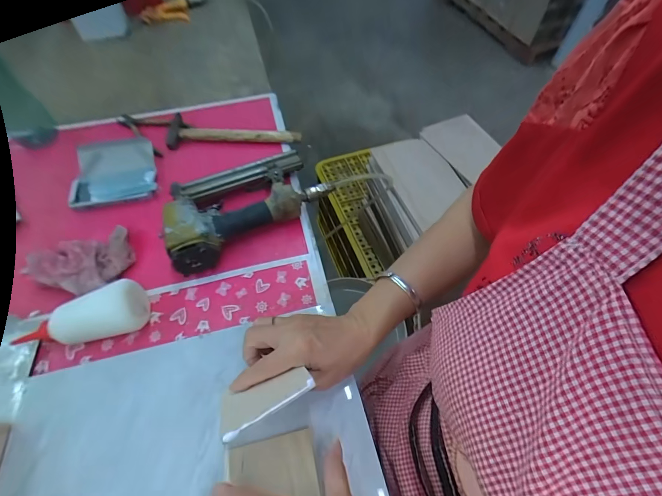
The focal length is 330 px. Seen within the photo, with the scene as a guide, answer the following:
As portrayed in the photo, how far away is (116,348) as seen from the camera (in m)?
0.41

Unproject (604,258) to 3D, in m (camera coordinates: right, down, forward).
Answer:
(0.134, 0.005, 0.159)

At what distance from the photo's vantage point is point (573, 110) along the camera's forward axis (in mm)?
211

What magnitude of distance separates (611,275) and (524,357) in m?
0.06

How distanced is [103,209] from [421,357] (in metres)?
0.54

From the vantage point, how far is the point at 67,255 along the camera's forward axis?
0.45 m

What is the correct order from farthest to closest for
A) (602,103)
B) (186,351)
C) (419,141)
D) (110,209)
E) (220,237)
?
1. (419,141)
2. (110,209)
3. (220,237)
4. (186,351)
5. (602,103)

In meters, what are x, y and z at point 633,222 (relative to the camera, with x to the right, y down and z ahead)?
(0.142, -0.012, 0.152)

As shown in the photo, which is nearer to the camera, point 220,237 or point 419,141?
point 220,237

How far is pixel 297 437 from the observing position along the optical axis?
342 mm

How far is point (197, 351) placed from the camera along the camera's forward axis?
1.279 ft

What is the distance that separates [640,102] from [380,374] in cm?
38.4

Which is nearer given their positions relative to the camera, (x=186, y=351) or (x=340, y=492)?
(x=340, y=492)

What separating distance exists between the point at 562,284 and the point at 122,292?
0.44 m

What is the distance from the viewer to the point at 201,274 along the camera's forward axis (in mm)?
458

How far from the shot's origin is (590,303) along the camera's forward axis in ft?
0.53

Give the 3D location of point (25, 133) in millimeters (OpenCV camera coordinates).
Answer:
(-570, -214, 607)

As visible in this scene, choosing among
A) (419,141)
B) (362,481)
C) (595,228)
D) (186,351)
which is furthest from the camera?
(419,141)

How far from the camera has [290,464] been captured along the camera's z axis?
0.33 metres

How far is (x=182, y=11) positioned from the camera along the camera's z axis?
86.3 centimetres

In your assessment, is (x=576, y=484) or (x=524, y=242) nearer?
(x=576, y=484)

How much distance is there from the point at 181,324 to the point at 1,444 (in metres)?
0.20

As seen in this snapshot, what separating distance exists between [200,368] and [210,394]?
32 mm
